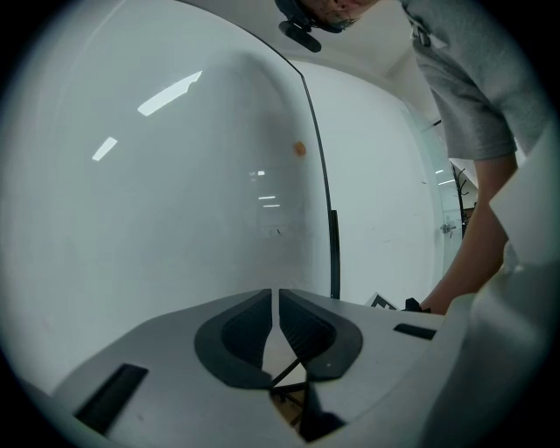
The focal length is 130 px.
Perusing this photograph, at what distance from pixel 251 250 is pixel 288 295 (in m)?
0.076

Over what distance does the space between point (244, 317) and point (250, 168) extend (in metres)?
0.157

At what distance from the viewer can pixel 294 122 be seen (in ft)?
0.792

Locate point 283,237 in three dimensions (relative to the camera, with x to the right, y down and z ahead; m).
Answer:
(0.007, 0.019, 0.195)

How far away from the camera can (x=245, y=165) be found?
0.153 meters

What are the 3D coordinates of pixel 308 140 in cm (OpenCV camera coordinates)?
(7.1, -20.0, 27.7)

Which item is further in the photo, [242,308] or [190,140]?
[190,140]

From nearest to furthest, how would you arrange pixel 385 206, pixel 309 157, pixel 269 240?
1. pixel 269 240
2. pixel 309 157
3. pixel 385 206

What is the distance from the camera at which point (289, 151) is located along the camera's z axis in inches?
8.57

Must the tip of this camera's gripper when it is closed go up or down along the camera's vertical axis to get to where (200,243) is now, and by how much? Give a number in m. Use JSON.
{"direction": "up", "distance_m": 0.035}

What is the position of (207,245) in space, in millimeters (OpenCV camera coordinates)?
(-69, 20, 118)

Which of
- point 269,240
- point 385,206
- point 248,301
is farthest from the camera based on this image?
point 385,206

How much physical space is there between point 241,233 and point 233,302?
0.081 metres

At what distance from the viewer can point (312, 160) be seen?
0.280 metres

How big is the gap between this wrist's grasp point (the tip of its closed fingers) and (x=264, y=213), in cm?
9.6

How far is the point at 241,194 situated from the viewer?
0.488ft

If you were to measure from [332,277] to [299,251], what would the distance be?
169 millimetres

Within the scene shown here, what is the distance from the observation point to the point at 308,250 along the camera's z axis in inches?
9.59

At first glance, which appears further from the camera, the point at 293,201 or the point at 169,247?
the point at 293,201

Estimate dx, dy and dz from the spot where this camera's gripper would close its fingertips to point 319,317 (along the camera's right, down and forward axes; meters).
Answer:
(0.015, -0.002, -0.048)

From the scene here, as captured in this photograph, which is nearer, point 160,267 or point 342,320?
point 342,320

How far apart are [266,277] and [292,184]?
0.154m

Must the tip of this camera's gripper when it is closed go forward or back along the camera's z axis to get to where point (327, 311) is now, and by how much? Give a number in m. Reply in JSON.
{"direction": "back", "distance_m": 0.044}

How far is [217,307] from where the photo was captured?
0.229ft

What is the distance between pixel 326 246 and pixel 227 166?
0.269 m

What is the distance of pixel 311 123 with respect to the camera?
30.5 cm

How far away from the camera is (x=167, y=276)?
89mm
